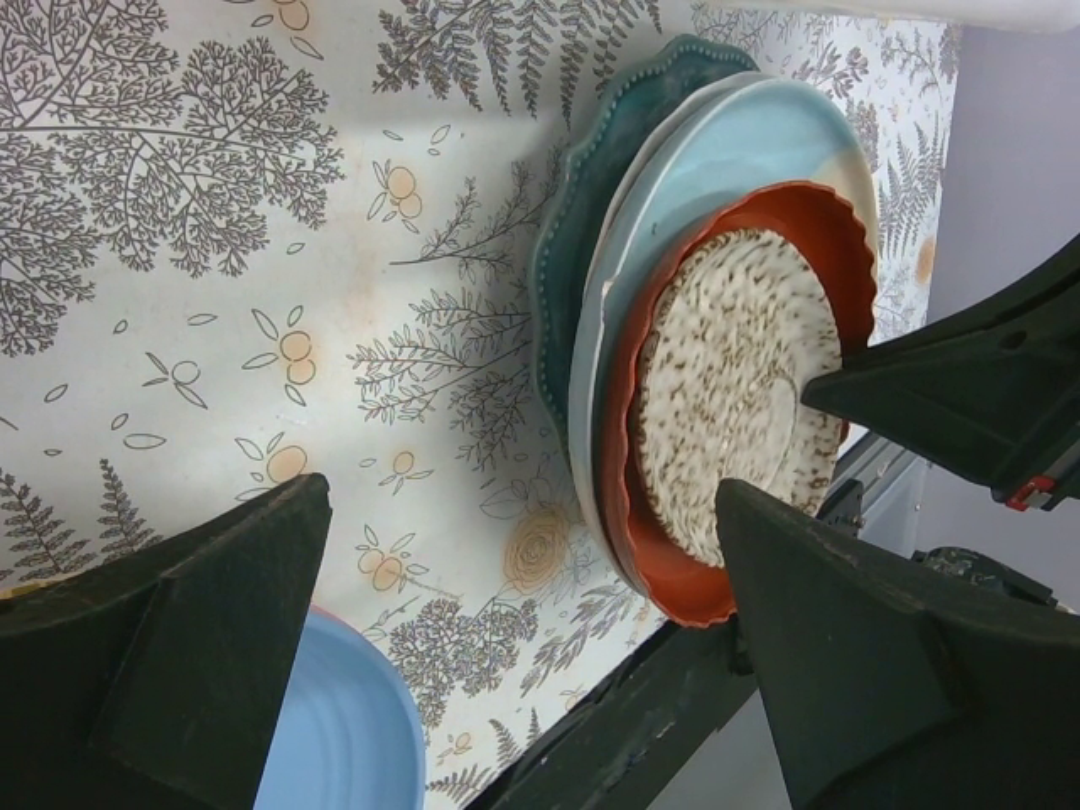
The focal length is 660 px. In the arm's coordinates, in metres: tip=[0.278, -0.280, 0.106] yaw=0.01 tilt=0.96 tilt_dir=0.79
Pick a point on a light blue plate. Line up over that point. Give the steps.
Light blue plate: at (346, 750)
Going straight down, the gripper lands at: (327, 416)
Gap right in the picture: about -0.018 m (measured in the arm's xy plane; from this camera angle, the point appears right of the landing spot)
Gap up in the picture: about -0.096 m
Picture right, in the arm's axes = (cos(yaw), sin(yaw)) = (cos(0.01), sin(0.01)) = (1.000, 0.010)
Picture up, in the arm's axes = (-sin(yaw), cos(yaw)) = (-0.010, 1.000)
Move = gap right * picture right + gap up * picture up = -0.018 * (1.000, 0.010) + (-0.096) * (-0.010, 1.000) = (-0.017, -0.096) m
New position = tip + move = (0.278, -0.280) + (-0.017, -0.096) = (0.261, -0.376) m
Distance to move = sqrt((-0.017)^2 + (-0.096)^2) = 0.097 m
Lined up already (within 0.02 m)? 0.097 >= 0.02, so no
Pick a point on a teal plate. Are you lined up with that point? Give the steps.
Teal plate: at (647, 91)
Going straight down, the gripper lands at: (327, 416)
Gap right in the picture: about 0.116 m
Gap up in the picture: about 0.106 m
Picture right, in the arm's axes = (cos(yaw), sin(yaw)) = (cos(0.01), sin(0.01)) = (1.000, 0.010)
Picture up, in the arm's axes = (-sin(yaw), cos(yaw)) = (-0.010, 1.000)
Move = gap right * picture right + gap up * picture up = 0.116 * (1.000, 0.010) + 0.106 * (-0.010, 1.000) = (0.115, 0.107) m
New position = tip + move = (0.278, -0.280) + (0.115, 0.107) = (0.393, -0.173) m
Distance to move = sqrt(0.115^2 + 0.107^2) = 0.157 m
Lined up (within 0.02 m)? 0.157 >= 0.02, so no
